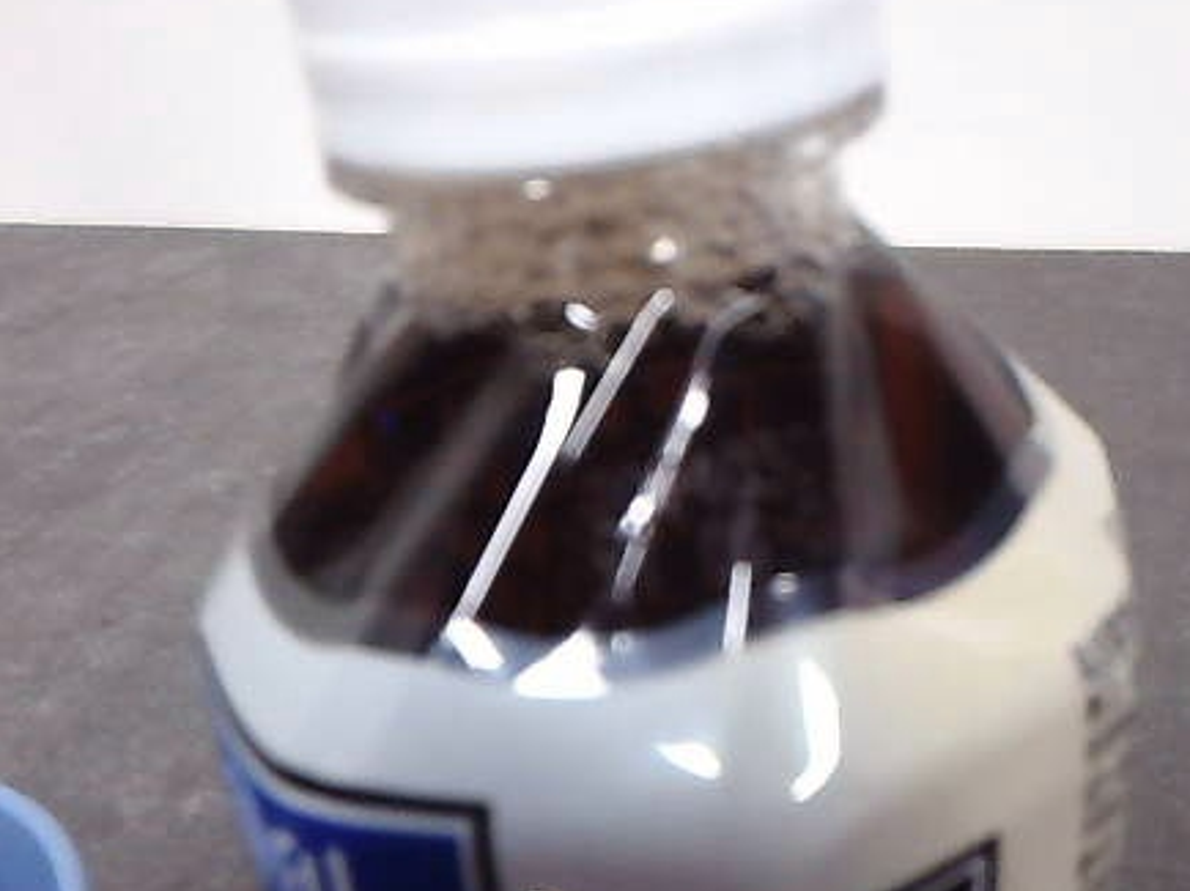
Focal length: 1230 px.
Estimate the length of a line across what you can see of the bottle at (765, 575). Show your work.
True size ≈ 6.0 cm
Edge pixels: (217, 575), (1125, 575)
Apparent size = 1125 - 217 = 908 px
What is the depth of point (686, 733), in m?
0.061
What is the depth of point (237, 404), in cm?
47.8
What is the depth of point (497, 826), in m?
0.061
